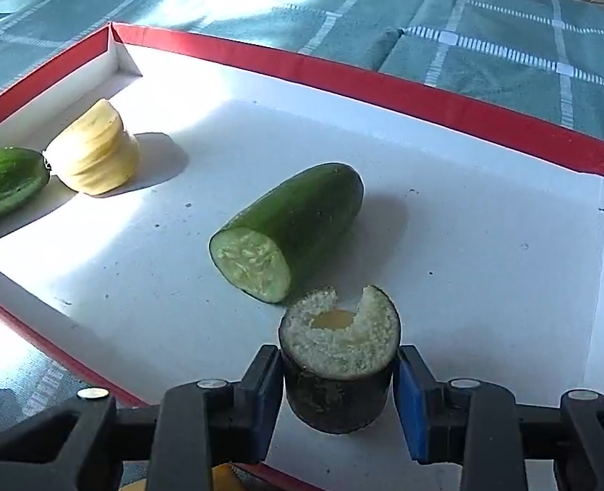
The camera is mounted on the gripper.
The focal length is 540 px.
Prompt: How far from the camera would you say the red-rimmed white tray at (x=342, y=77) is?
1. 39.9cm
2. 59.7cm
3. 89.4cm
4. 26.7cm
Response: 4. 26.7cm

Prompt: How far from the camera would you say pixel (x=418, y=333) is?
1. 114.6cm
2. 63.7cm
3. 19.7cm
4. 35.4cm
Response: 3. 19.7cm

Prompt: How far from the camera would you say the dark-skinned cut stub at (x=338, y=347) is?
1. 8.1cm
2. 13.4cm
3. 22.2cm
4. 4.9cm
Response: 2. 13.4cm

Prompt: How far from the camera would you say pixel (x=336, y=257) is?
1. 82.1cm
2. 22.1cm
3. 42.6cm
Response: 2. 22.1cm

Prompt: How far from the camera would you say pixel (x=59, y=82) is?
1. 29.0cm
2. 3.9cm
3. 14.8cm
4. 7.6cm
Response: 1. 29.0cm

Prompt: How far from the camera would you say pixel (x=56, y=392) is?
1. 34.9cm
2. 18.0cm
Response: 2. 18.0cm

